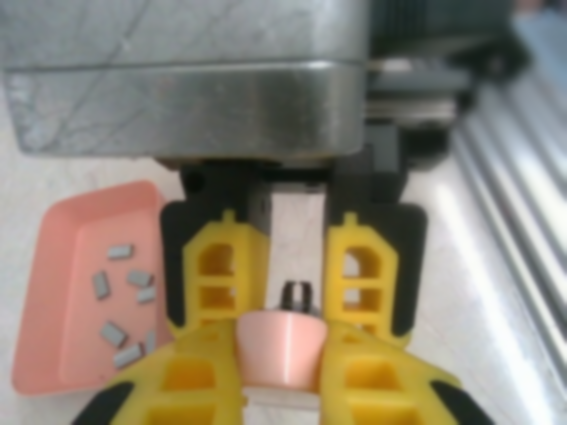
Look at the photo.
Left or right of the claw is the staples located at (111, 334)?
left
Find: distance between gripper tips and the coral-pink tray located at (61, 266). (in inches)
13.6
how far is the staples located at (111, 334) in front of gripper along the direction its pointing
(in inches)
6.7
